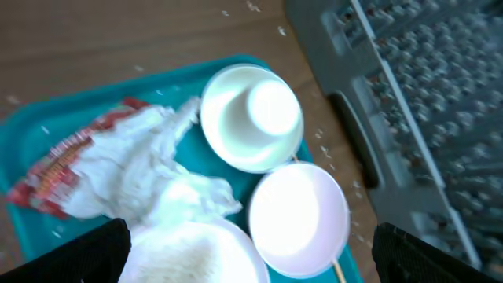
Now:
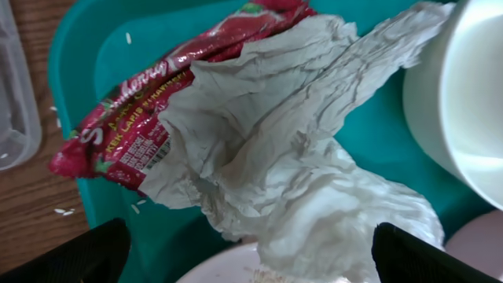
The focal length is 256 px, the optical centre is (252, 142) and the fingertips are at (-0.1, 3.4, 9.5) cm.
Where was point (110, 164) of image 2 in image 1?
[41, 202]
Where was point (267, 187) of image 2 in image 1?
[141, 189]
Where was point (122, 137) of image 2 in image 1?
[49, 184]
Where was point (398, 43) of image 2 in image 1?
[187, 112]
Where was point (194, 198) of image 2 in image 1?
[100, 208]
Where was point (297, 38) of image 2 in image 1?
[143, 117]
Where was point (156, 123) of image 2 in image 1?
[70, 172]
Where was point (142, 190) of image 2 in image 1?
[66, 211]
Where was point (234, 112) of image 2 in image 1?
[117, 156]
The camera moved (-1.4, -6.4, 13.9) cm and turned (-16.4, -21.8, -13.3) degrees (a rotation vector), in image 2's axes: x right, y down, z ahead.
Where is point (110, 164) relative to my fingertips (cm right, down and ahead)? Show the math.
Same point in image 1: (41, 202)
Lens distortion: small
With the camera's turn undone = (41, 202) rotated by (16.4, 21.8, 13.3) degrees = (172, 93)
Shift in y = 93 - 164 = -71 px
Pixels from centre = 93 - 142 = -49 px
Depth = (focal length * move down - pixels from centre * move ahead) / shift = (256 * (-6.4) - (-49) * 13.9) / (-71) = (-1638.4 - (-681.1)) / (-71) = -957.3 / (-71) = 13.5 cm
Right of the camera = (x - centre x) * depth / focal length = (110 - 252) * 13.5 / 256 = -7.5 cm
Down from the camera = (y - centre y) * depth / focal length = (164 - 142) * 13.5 / 256 = 1.2 cm
From the fingertips = (right, down, depth) - fingertips = (-7.5, 1.2, 13.5) - (-0.1, 3.4, 9.5) = (-7.4, -2.2, 4.0) cm
If I closed now, would that point be between the fingertips? no
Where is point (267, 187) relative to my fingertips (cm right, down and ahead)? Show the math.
Same point in image 1: (141, 189)
Lens distortion: small
With the camera's turn undone = (141, 189) rotated by (16.4, 21.8, 13.3) degrees = (246, 100)
Shift in y = 100 - 187 = -87 px
Pixels from centre = 100 - 142 = -42 px
Depth = (focal length * move down - pixels from centre * move ahead) / shift = (256 * (-6.4) - (-42) * 13.9) / (-87) = (-1638.4 - (-583.8)) / (-87) = -1054.6 / (-87) = 12.1 cm
Right of the camera = (x - centre x) * depth / focal length = (267 - 252) * 12.1 / 256 = 0.7 cm
Down from the camera = (y - centre y) * depth / focal length = (187 - 142) * 12.1 / 256 = 2.1 cm
From the fingertips = (right, down, depth) - fingertips = (0.7, 2.1, 12.1) - (-0.1, 3.4, 9.5) = (0.8, -1.3, 2.6) cm
If I closed now, would that point be between the fingertips? no
